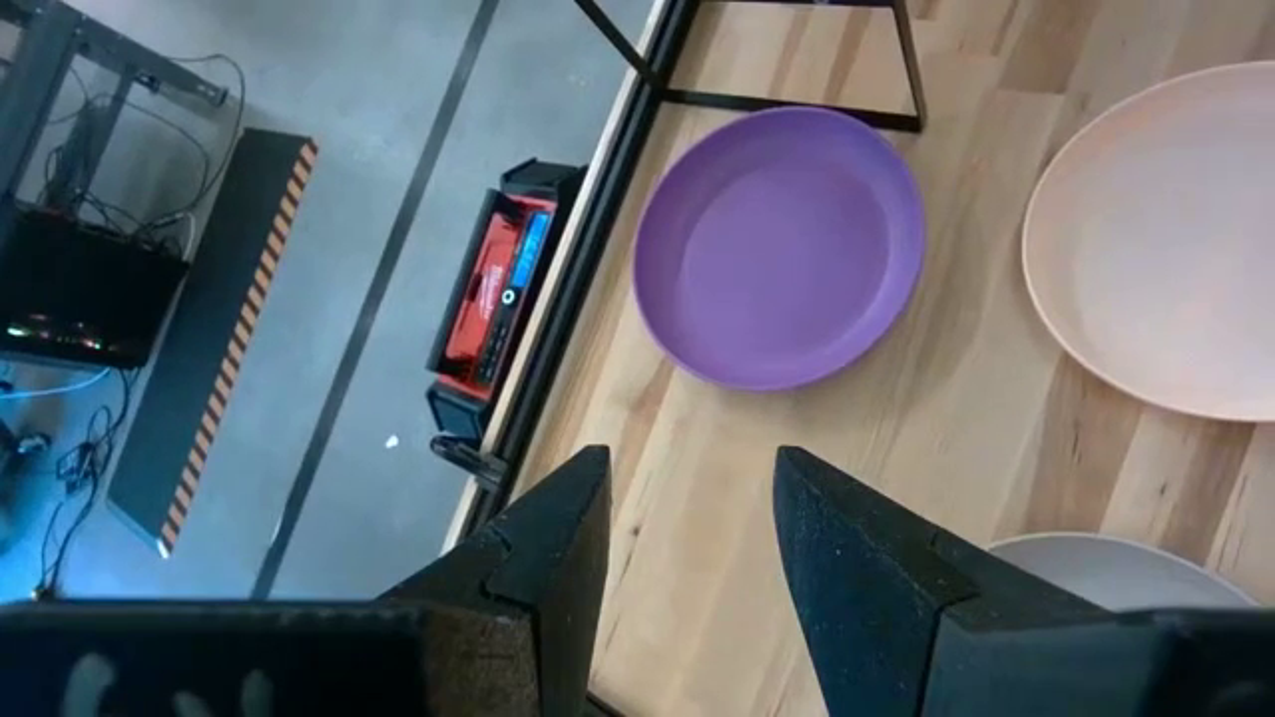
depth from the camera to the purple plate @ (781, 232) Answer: Roughly 448 millimeters from the viewpoint.
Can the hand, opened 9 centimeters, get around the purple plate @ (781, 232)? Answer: No.
